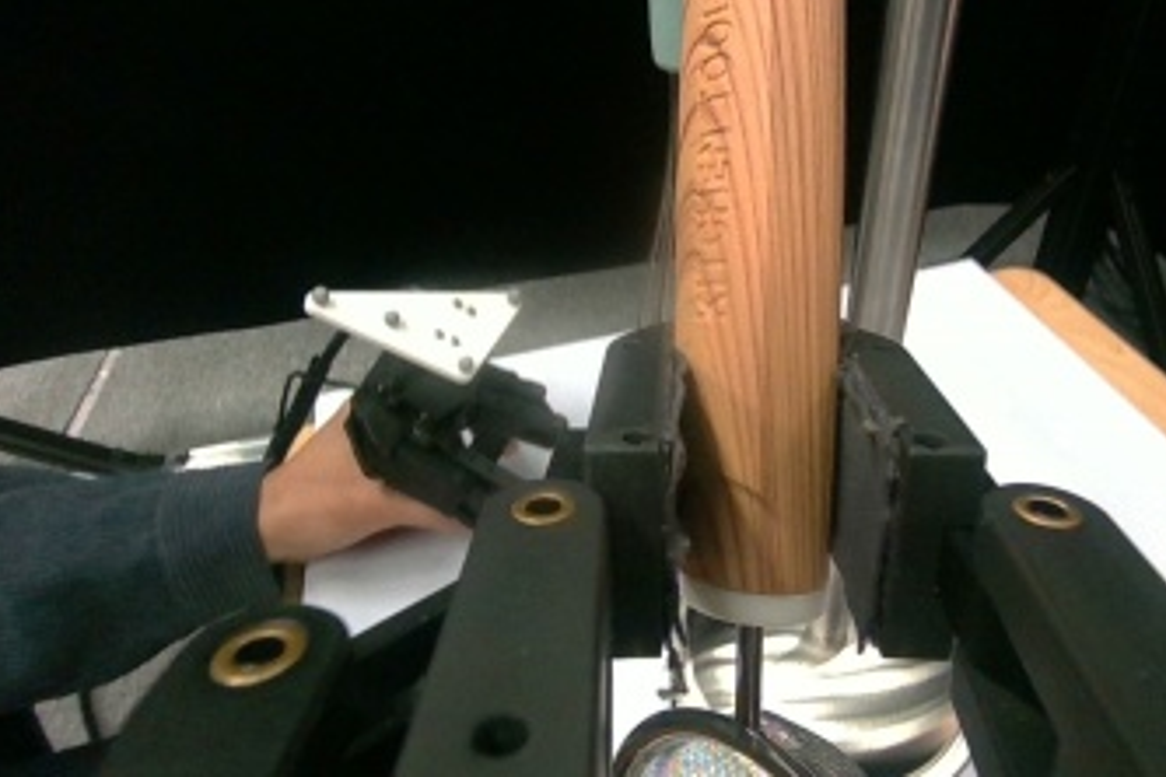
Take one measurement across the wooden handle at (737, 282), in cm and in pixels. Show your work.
True size ≈ 2.1 cm
Endpoints: (675, 281), (839, 285)
Size in pixels = √((839 - 675)² + (285 - 281)²) = 164 px
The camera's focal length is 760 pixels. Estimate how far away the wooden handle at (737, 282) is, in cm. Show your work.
Distance = focal length × true size / size in pixels = 760 × 2.1 / 164 = 9.7 cm
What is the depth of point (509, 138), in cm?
122.3
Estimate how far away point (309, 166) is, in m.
1.17
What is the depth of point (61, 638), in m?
0.35
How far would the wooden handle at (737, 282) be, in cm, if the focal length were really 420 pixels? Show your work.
Distance = focal length × true size / size in pixels = 420 × 2.1 / 164 = 5.4 cm
